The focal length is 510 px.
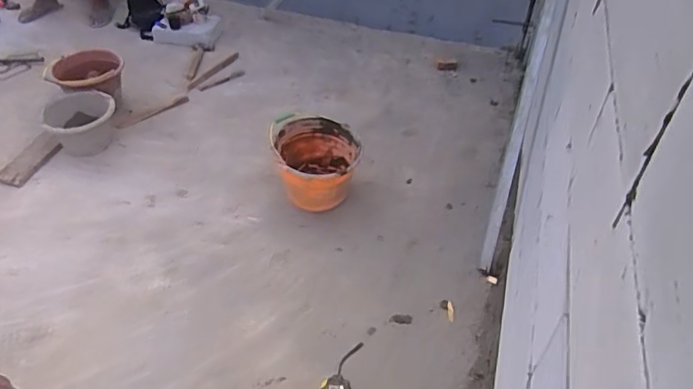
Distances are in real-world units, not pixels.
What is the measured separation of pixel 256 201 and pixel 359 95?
24.94 inches

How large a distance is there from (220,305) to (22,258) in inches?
25.17

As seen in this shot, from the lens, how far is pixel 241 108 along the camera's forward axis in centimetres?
197.4

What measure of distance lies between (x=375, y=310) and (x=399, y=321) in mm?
67

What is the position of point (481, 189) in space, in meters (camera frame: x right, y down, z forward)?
(0.432, -0.020, 1.696)

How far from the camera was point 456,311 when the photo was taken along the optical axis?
1409mm

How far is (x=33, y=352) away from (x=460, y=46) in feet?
6.083

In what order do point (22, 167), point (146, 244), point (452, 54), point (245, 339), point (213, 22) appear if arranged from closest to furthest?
point (245, 339) < point (146, 244) < point (22, 167) < point (452, 54) < point (213, 22)

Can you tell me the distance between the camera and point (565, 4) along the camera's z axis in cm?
126.0

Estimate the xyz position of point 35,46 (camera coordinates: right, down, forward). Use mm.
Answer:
(-1484, -703, 2321)

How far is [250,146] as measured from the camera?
182.3cm

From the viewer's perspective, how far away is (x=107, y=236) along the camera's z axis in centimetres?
154.4

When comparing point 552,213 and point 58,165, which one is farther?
point 58,165

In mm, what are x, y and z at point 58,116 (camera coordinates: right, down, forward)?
(-999, -270, 1710)

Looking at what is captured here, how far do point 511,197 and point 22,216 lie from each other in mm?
1515

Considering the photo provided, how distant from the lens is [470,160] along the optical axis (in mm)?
1773

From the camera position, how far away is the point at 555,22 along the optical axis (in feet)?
4.223

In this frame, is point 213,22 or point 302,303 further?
point 213,22

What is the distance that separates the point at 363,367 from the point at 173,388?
45.8 centimetres

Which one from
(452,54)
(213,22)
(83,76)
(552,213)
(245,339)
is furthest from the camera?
(213,22)

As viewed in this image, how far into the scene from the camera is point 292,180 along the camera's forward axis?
1.556 m

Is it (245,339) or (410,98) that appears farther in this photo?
(410,98)

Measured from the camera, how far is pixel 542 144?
50.18 inches
